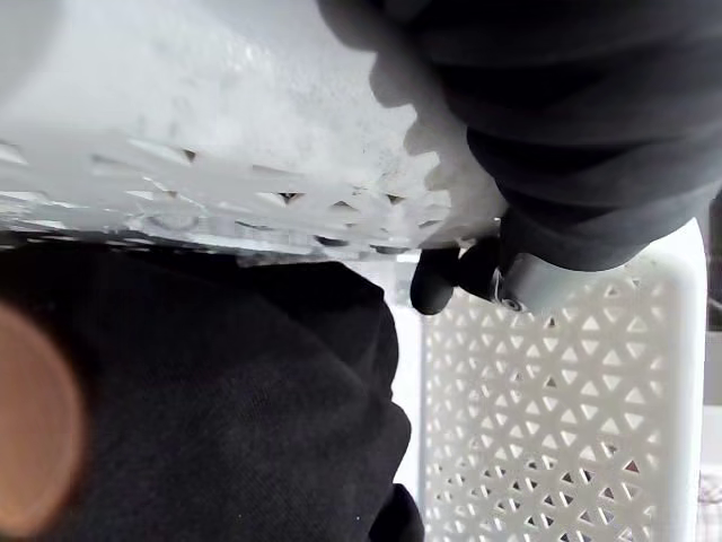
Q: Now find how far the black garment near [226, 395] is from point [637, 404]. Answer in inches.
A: approx. 6.2 inches
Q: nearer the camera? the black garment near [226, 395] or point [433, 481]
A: the black garment near [226, 395]
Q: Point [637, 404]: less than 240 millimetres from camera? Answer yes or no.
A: yes
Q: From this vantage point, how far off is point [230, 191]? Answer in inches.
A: approx. 2.8 inches
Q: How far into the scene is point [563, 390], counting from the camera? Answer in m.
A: approx. 0.163 metres
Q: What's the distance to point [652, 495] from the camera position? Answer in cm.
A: approx. 13.4 centimetres
